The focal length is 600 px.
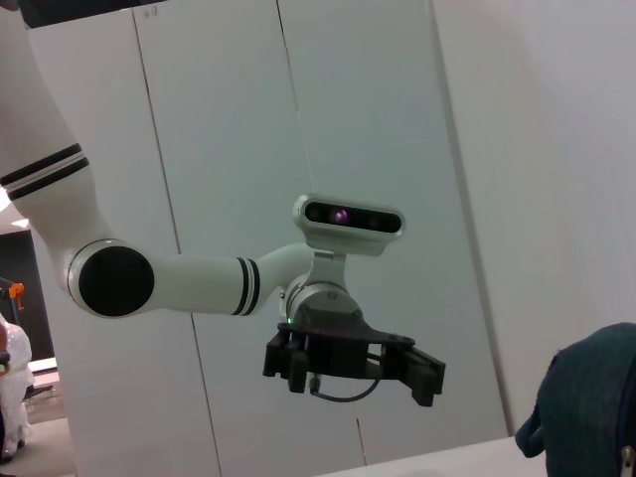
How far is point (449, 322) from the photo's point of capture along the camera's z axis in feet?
5.16

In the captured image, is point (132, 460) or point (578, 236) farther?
point (132, 460)

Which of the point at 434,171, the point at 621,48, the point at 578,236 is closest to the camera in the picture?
the point at 621,48

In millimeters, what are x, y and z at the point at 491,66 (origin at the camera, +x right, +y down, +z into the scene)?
(339, -355, 1234)

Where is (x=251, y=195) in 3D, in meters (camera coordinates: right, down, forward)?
(-0.198, -0.123, 1.629)

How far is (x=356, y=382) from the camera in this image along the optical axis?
1602 millimetres

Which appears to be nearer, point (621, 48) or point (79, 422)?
point (621, 48)

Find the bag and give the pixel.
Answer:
[586, 407]

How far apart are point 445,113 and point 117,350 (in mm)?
1083

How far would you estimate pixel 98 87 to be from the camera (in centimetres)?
167.8

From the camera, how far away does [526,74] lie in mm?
1090

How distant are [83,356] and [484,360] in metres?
1.08

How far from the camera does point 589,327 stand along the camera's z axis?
1048 millimetres

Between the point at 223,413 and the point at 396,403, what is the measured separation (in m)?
0.47

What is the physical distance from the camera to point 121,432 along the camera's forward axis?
1.65 metres

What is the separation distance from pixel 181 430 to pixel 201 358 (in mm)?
200

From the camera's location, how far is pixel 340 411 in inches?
63.32

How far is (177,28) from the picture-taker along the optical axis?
1.65m
